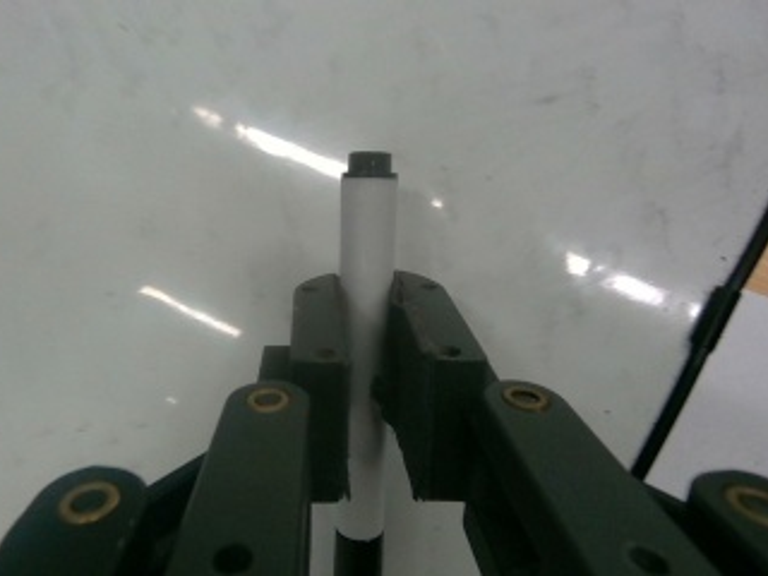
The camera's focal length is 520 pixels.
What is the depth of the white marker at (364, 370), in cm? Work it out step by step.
Actual size ~ 7.1 cm
Edge pixels: (360, 541), (370, 152)
Apparent size = sqrt((370 - 360)**2 + (541 - 152)**2) = 389 px
Distance from the camera = focal length * actual size / apparent size = 520 * 7.1 / 389 = 9.5 cm
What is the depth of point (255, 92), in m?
0.126
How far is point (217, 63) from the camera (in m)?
0.128
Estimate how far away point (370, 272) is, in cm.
9.3
